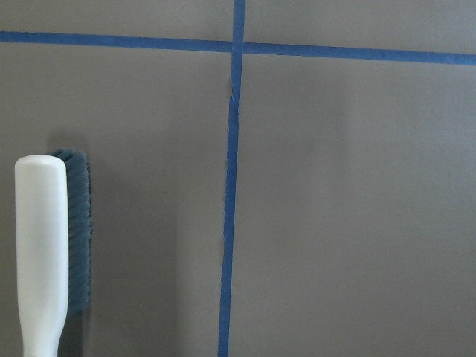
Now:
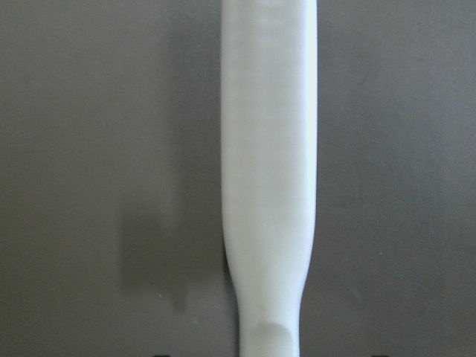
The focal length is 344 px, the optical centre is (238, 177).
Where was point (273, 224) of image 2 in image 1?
[40, 305]
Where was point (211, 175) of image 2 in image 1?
hidden
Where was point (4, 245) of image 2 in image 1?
out of view
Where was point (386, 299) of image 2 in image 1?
[143, 331]
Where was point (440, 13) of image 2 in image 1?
[177, 164]
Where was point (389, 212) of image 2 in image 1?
[145, 281]
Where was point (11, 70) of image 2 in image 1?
out of view
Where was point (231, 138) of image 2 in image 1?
[22, 258]
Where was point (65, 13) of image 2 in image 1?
out of view
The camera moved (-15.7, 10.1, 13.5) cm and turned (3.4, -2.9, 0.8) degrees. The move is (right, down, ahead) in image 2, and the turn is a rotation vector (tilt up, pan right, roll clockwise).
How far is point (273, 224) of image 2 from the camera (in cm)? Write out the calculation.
Same point in image 1: (40, 305)
Lens distortion: small
Corrected for the turn = (40, 305) rotated by (-3.4, 2.9, -0.8) degrees = (60, 328)
Disparity in x = 60 − 273 = -213 px
Pixels from centre = 60 − 238 = -178 px
Depth = (focal length × move right − pixels from centre × move ahead) ÷ disparity = (344 × (-15.7) − (-178) × 13.5) ÷ (-213) = (-5400.8 − (-2403)) ÷ (-213) = -2997.8 ÷ (-213) = 14.1 cm
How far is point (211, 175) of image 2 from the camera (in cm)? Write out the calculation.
Same point in image 1: hidden, so can't triangulate
Depth ≈ 19.9 cm
